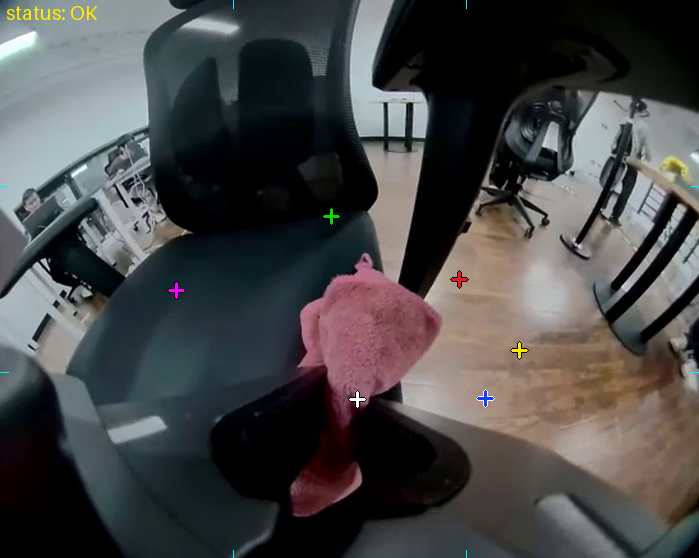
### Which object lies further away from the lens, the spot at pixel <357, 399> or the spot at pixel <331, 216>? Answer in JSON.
{"estimate": "spot at pixel <331, 216>"}

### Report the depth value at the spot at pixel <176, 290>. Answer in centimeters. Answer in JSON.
{"estimate_cm": 22.1}

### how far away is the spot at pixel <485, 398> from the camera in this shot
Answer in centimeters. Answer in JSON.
{"estimate_cm": 47.1}

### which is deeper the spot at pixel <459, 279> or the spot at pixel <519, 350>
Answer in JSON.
{"estimate": "spot at pixel <459, 279>"}

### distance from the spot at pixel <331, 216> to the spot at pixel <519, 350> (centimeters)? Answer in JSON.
{"estimate_cm": 77.6}

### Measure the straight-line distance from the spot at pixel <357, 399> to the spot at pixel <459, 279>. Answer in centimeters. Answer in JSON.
{"estimate_cm": 85.1}

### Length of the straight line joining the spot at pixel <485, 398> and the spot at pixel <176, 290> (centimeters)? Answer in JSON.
{"estimate_cm": 80.2}

